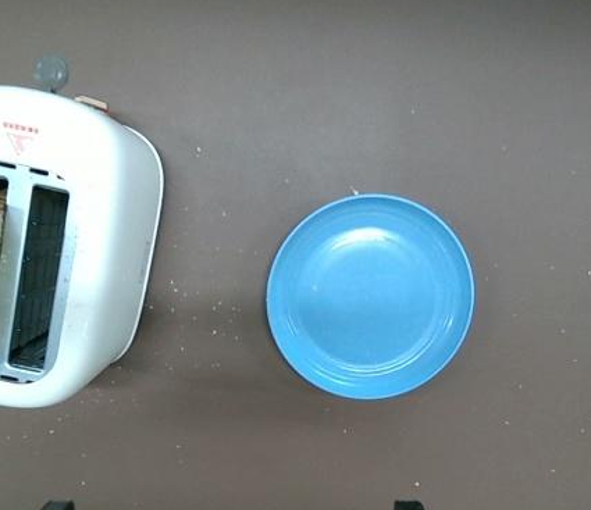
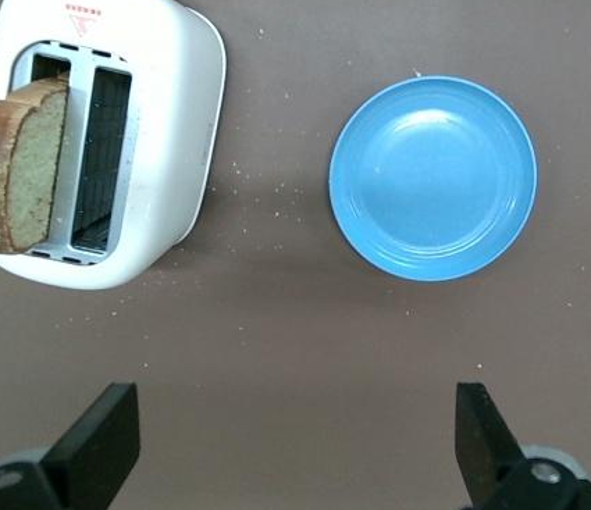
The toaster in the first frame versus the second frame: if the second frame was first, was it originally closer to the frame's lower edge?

no

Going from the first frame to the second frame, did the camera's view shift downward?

yes

